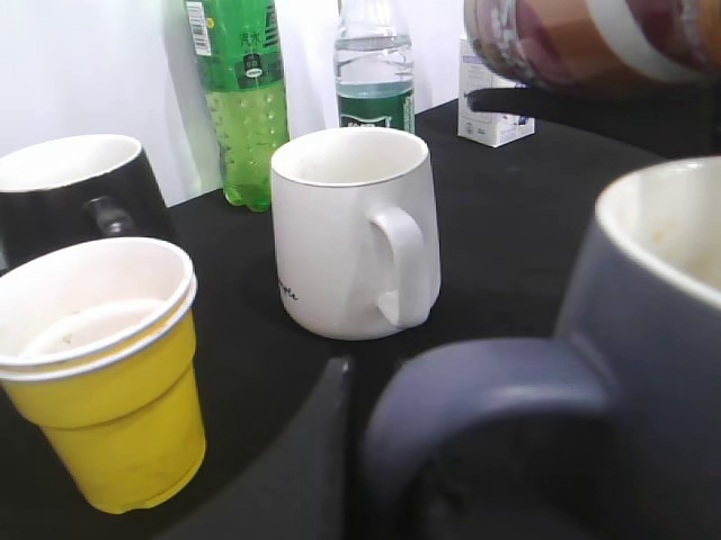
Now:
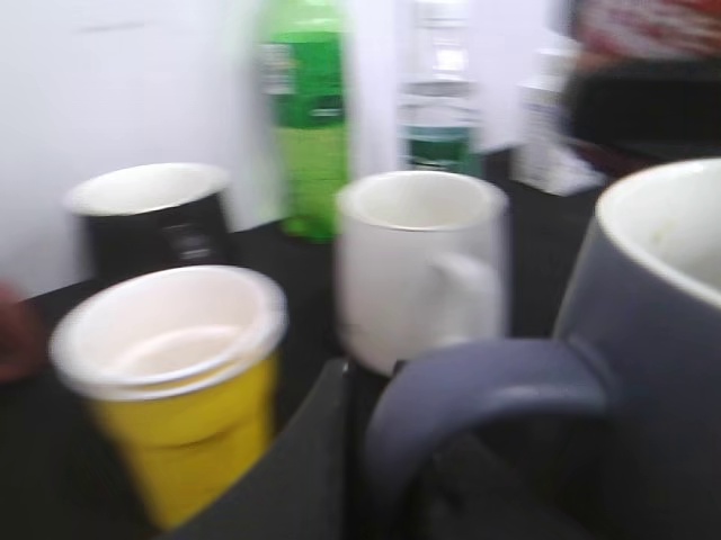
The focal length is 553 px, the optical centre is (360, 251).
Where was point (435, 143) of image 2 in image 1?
[372, 100]
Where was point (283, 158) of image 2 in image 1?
[216, 123]
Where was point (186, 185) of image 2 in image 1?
[108, 155]
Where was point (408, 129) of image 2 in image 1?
[345, 87]
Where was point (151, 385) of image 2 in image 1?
[58, 361]
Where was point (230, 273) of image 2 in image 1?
[149, 241]
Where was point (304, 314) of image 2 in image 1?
[246, 283]
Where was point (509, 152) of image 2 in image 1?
[454, 109]
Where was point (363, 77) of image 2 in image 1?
[296, 35]
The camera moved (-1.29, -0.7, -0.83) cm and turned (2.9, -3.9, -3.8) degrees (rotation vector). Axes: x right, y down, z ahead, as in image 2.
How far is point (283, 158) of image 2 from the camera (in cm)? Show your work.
In image 1: (216, 123)
Lens distortion: small
With the camera's turn undone = (216, 123) rotated by (-2.9, 3.9, 3.8) degrees = (264, 146)
Shift in x = 264 - 283 = -19 px
Pixels from centre = 264 - 360 = -96 px
Depth = (focal length * move right - pixels from centre * move ahead) / shift = (553 * (-1.29) - (-96) * (-0.83)) / (-19) = (-713.37 - 79.68) / (-19) = -793.05 / (-19) = 41.7 cm
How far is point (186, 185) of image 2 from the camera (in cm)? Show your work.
In image 1: (108, 155)
Lens distortion: small
With the camera's turn undone = (108, 155) rotated by (-2.9, 3.9, 3.8) degrees = (160, 171)
Shift in x = 160 - 186 = -26 px
Pixels from centre = 160 - 360 = -200 px
Depth = (focal length * move right - pixels from centre * move ahead) / shift = (553 * (-1.29) - (-200) * (-0.83)) / (-26) = (-713.37 - 166) / (-26) = -879.37 / (-26) = 33.8 cm
